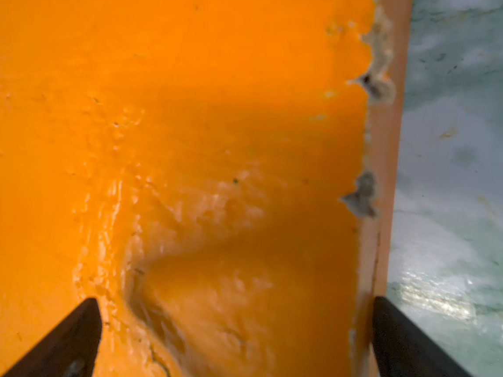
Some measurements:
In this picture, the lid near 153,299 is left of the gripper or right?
Left

